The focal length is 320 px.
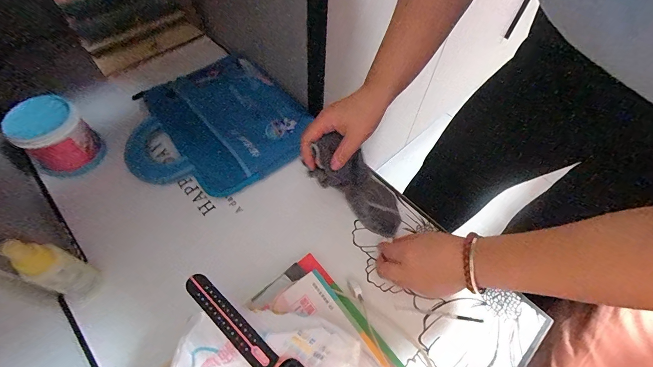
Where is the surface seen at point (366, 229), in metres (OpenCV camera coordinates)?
(0.059, 0.067, 0.461)

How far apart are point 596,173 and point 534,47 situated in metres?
0.205

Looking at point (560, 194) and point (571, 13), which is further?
point (560, 194)

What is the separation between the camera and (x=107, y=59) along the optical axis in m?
0.588

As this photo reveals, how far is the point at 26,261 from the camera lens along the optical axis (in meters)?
0.319

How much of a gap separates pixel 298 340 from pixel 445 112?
108.2 centimetres

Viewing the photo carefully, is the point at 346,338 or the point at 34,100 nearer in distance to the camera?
the point at 346,338

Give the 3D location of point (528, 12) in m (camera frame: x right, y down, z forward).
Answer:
(0.625, -0.527, 0.975)

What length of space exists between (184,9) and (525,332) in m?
0.795

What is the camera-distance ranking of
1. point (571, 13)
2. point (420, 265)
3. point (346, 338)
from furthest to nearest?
point (420, 265) > point (346, 338) > point (571, 13)

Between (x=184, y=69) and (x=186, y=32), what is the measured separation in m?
0.078

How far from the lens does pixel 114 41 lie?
58.4 centimetres

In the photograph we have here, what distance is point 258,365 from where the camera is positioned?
0.269 m

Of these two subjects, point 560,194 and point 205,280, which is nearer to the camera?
point 205,280

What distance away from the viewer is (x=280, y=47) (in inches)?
21.94

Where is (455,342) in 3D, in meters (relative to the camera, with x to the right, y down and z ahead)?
(0.160, 0.196, 0.390)

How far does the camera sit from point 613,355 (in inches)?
15.50

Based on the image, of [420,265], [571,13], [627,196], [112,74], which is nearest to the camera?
[571,13]

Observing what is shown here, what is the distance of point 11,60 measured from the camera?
429 millimetres

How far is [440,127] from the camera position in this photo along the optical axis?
1189mm

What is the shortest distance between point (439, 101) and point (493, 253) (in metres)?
0.927

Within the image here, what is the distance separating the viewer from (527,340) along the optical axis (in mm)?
391

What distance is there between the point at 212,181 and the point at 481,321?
0.422 meters
